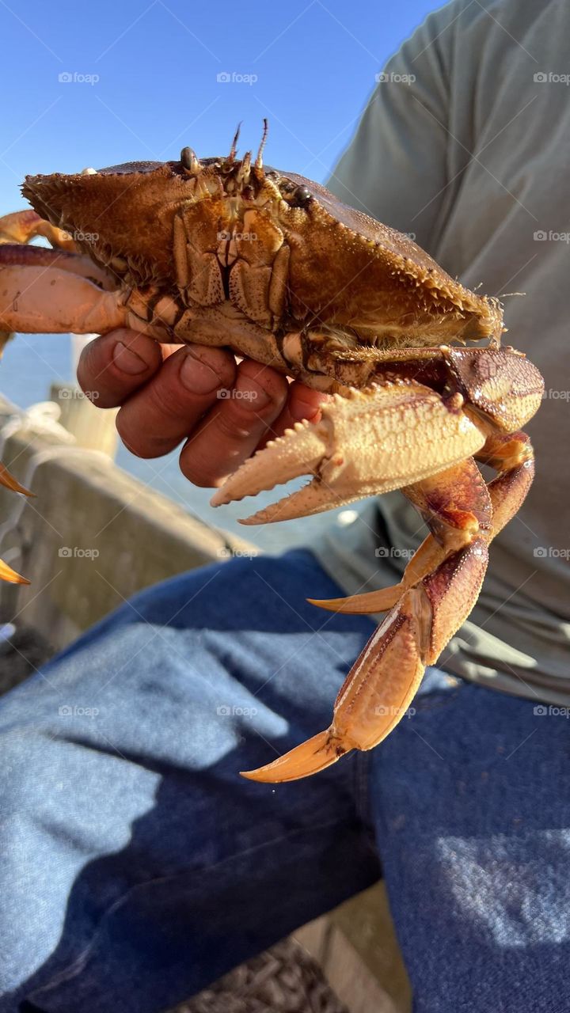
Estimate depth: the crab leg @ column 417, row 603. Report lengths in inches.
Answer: 12 inches.
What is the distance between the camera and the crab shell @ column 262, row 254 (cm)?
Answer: 32 centimeters.
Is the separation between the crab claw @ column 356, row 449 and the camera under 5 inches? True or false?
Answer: False.
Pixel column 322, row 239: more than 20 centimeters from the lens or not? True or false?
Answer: True.
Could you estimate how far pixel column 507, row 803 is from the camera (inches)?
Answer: 14 inches.
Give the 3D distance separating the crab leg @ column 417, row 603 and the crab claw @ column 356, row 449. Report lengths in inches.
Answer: 3 inches.
